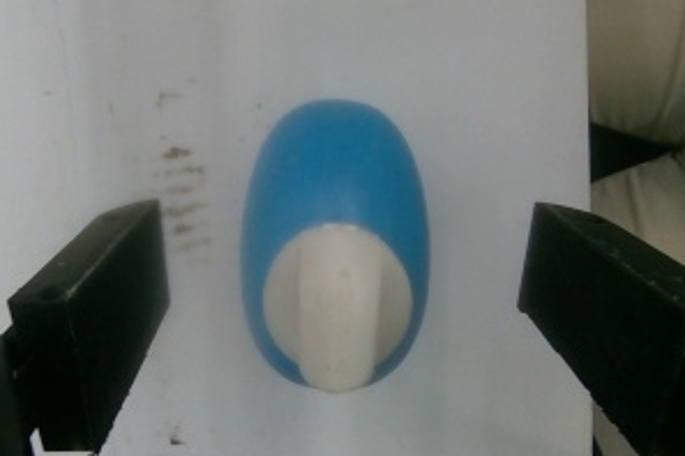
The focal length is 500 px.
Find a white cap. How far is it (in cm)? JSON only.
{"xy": [337, 286], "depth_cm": 10.1}
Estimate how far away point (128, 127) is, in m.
0.294
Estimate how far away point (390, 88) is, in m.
0.286
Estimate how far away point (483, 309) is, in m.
0.297
